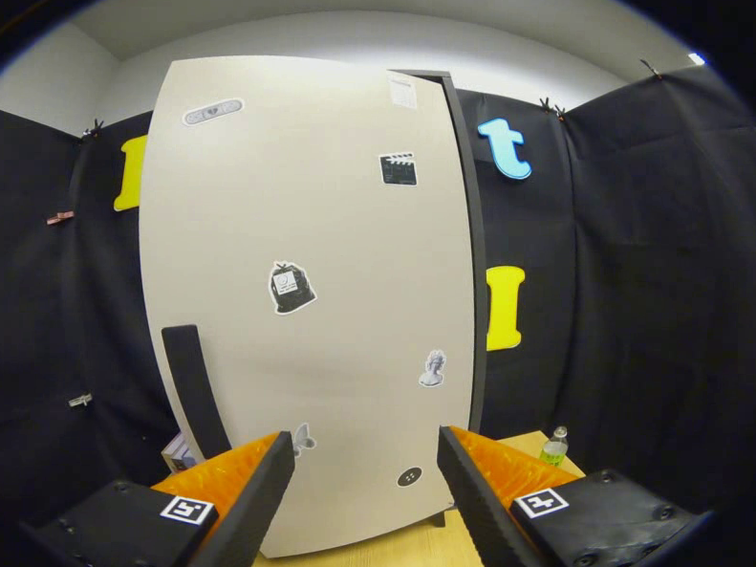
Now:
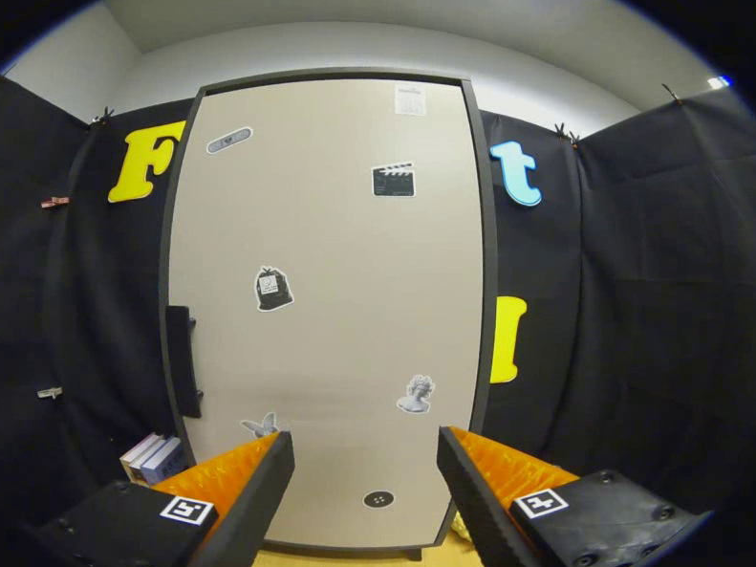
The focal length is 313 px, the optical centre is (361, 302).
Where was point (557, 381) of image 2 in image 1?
[561, 344]
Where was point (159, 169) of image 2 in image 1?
hidden
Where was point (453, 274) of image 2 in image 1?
[452, 255]
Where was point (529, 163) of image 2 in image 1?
[517, 139]
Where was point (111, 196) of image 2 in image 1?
[116, 205]
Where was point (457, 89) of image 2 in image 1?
[438, 85]
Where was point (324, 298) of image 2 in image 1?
[344, 284]
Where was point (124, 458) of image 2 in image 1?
[165, 452]
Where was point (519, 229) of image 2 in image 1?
[511, 202]
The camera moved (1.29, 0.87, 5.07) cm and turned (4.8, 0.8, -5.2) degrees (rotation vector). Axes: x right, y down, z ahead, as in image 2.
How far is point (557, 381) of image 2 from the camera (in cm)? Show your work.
Same point in image 1: (561, 344)
Lens distortion: too large to triangulate
Depth: about 87.6 cm
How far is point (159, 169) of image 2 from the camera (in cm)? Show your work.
Same point in image 1: hidden, so can't triangulate
Depth: about 71.6 cm
